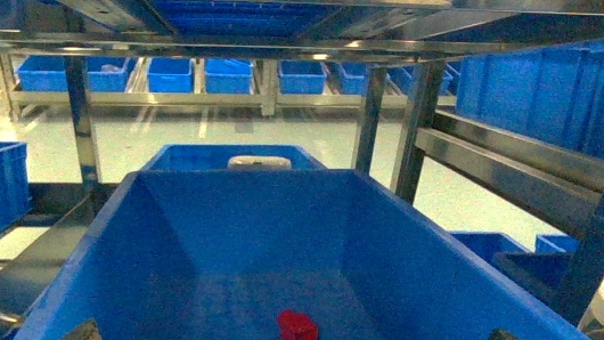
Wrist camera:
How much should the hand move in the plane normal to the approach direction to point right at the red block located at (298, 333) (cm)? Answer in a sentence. The sideways and vertical offset from the gripper's axis to the red block located at (298, 333) is 4.1 centimeters to the right and 29.8 centimeters down.
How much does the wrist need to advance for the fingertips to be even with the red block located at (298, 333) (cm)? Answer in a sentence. The approach-axis offset between the TCP and the red block located at (298, 333) is 32.7 centimeters.
